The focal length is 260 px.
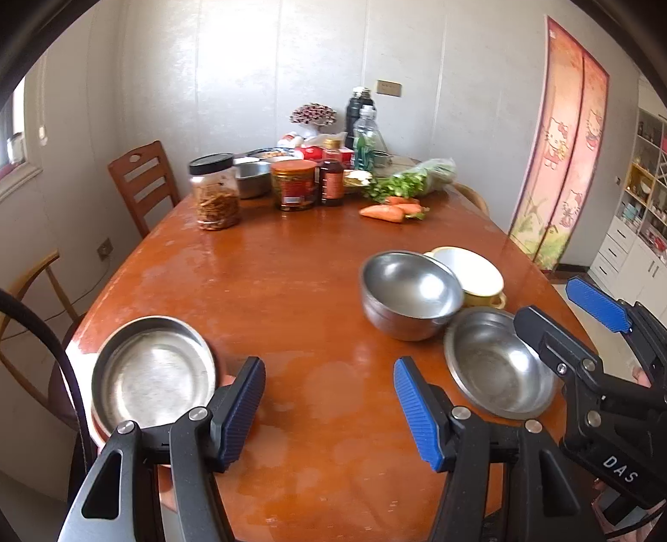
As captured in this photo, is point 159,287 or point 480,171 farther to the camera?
point 480,171

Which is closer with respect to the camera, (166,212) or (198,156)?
(198,156)

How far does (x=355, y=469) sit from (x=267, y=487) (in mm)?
74

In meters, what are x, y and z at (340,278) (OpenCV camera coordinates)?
(0.011, 0.011, 0.371)

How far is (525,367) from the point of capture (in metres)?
0.234

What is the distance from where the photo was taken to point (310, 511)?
5.37 inches

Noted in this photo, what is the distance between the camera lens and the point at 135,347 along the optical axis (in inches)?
8.14

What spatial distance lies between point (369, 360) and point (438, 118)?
1.345m

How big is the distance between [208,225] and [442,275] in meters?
0.423

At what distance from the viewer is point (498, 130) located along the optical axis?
1.147 m

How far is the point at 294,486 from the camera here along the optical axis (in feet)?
0.505

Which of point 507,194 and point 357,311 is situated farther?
point 507,194

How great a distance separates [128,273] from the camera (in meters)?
0.361

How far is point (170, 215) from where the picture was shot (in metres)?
0.542

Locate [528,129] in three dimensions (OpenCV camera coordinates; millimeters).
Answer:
(1197, -911, 1121)

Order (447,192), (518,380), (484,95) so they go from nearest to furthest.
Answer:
(518,380) < (447,192) < (484,95)

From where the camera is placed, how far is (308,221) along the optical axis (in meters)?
0.513

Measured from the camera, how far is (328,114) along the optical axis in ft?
3.229

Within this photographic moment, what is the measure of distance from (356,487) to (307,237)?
1.273ft

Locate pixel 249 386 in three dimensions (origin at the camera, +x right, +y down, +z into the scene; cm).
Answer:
(-3.3, 4.5, 9.2)

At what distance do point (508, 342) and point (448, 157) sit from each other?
1.301 metres

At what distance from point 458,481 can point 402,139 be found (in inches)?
55.20

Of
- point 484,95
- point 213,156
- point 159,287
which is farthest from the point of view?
point 484,95
